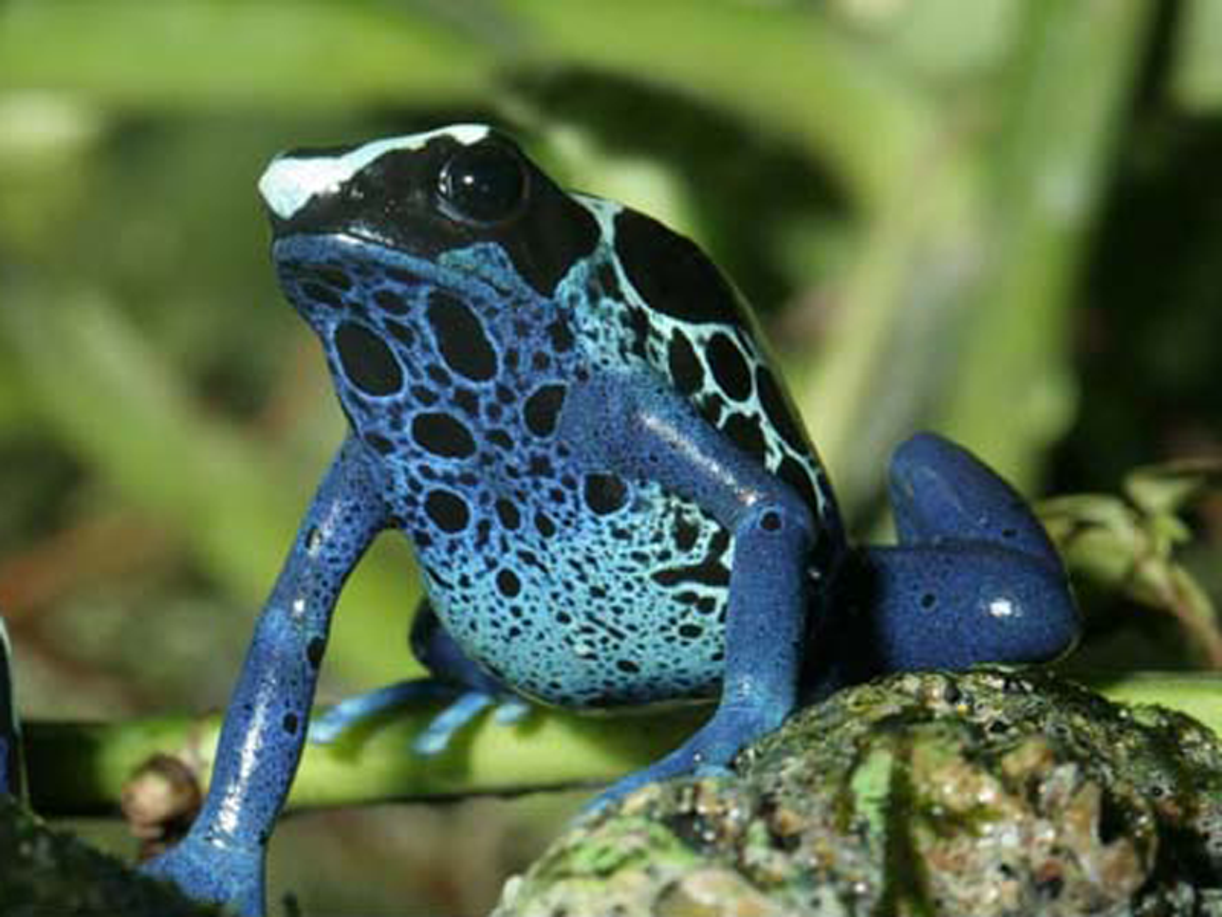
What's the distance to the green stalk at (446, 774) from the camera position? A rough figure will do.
21 centimeters.
